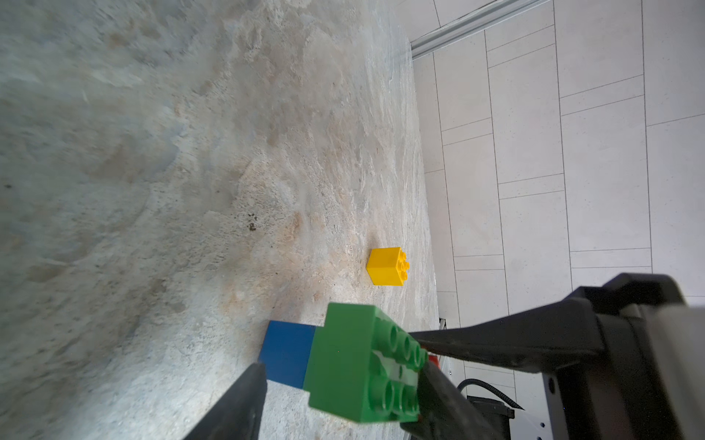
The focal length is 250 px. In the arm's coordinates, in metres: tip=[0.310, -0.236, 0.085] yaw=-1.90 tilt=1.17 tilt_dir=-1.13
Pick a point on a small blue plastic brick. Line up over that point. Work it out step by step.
Small blue plastic brick: at (288, 354)
Where the gripper would land: (342, 370)
Gap right in the image: about 0.023 m (measured parallel to the ground, though from here the point appears left of the landing spot)
Gap up in the image: about -0.004 m
Image right, in the arm's axes = (cos(yaw), sin(yaw)) = (cos(-1.90), sin(-1.90)) = (-0.323, -0.946)
Image up, in the arm's axes = (-sin(yaw), cos(yaw)) = (0.946, -0.323)
Move = gap right * image right + gap up * image up = 0.023 * (-0.323, -0.946) + (-0.004) * (0.946, -0.323) = (-0.011, -0.020) m
Target = tip + move = (0.310, -0.236) + (-0.011, -0.020) = (0.299, -0.256) m
Length of the move = sqrt((-0.011)^2 + (-0.020)^2) = 0.023 m
Already lined up (within 0.02 m)? 0.023 >= 0.02, so no
